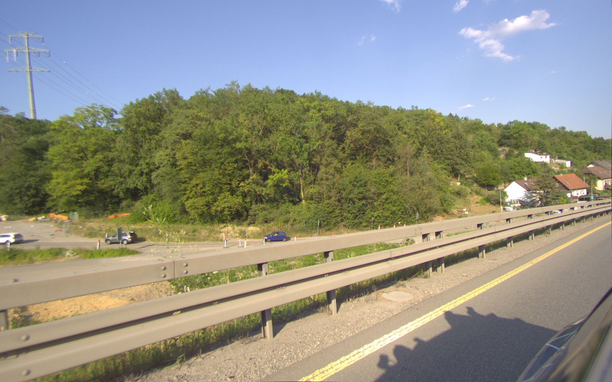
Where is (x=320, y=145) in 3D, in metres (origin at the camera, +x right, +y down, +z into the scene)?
(3.67, -7.89, 61.57)

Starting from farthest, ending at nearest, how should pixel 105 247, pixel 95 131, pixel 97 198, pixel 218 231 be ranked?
pixel 97 198, pixel 95 131, pixel 218 231, pixel 105 247

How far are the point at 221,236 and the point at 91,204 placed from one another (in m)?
40.6

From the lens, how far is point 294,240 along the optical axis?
165ft

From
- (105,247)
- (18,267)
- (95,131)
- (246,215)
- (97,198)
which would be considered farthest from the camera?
(97,198)

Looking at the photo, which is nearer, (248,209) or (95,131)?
(248,209)

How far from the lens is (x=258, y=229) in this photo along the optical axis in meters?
55.7

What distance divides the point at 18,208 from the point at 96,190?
24.9 m

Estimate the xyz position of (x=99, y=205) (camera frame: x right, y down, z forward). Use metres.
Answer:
(-46.26, 4.09, 72.35)

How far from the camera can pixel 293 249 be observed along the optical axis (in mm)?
42470

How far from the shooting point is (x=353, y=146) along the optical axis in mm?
72815

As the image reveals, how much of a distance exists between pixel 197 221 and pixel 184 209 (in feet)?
10.2

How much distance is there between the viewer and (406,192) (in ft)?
202

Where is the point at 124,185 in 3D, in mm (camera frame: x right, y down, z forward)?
(-37858, -315, 67327)

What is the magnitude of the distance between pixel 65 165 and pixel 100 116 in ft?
40.6

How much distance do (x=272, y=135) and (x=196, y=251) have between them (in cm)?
2799

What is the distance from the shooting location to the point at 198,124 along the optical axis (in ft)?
195

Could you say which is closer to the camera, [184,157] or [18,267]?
[18,267]

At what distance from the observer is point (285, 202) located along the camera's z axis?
62.2 metres

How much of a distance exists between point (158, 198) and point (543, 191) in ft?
298

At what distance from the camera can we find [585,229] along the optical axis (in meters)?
11.1

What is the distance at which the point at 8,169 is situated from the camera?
3032 inches
